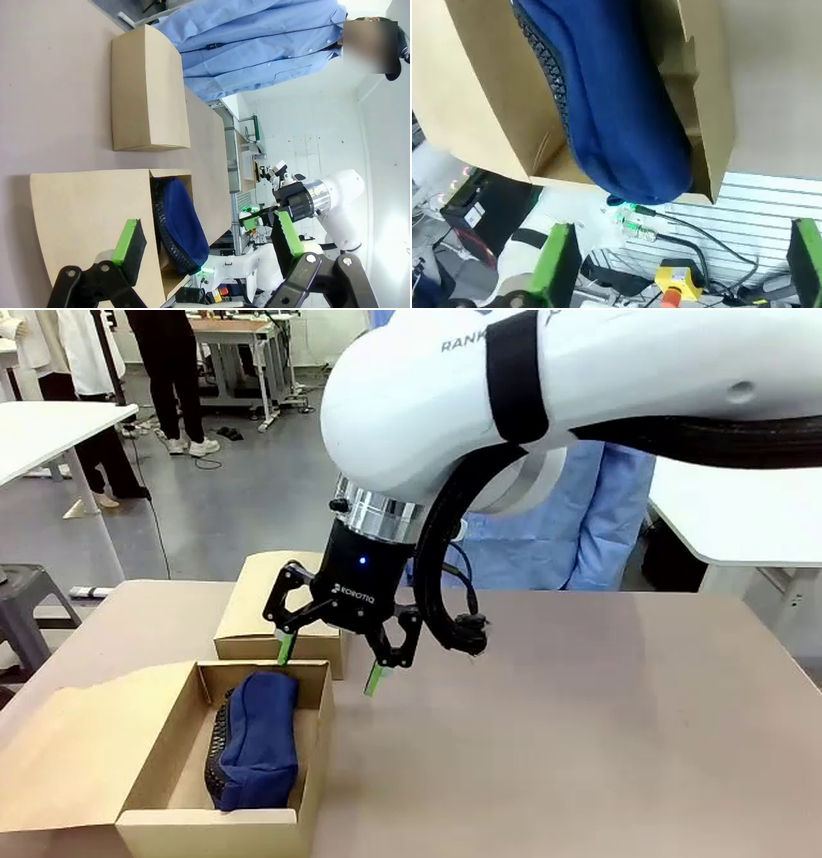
Is the box at (440, 47) nearer the camera than the pouch at (605, 47) is? Reply YES or NO.
Answer: NO
The box at (440, 47) to the pouch at (605, 47), how far? Answer in a sentence.
Answer: The real-world distance between the box at (440, 47) and the pouch at (605, 47) is approximately 7.2 inches.
Camera-to-point (496, 115) range? Answer in a sentence.
Answer: As far as I can tell, point (496, 115) is 12.9 inches from the camera.
Point (527, 23) from point (637, 245), distance? Tell me briefly.
Answer: The Euclidean distance from point (527, 23) to point (637, 245) measures 23.7 inches.
What's the depth to point (592, 14)? Tell me briefly.
Answer: The range from the camera to point (592, 14) is 8.2 inches.
